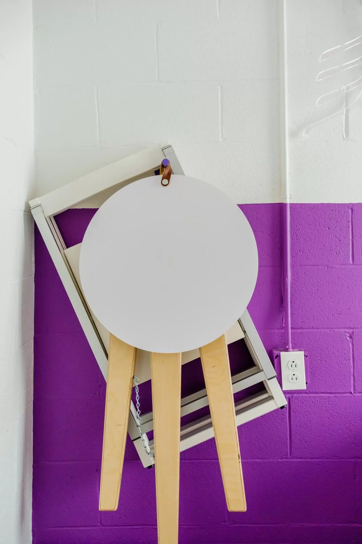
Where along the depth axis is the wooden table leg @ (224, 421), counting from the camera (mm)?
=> 1473 millimeters
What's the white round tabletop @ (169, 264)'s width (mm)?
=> 477 millimeters
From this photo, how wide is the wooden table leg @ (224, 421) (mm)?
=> 58 millimeters
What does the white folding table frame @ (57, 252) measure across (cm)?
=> 46.3 centimeters
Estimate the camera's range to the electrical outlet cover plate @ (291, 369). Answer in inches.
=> 66.8 inches
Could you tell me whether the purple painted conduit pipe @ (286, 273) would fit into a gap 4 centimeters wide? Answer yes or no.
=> yes
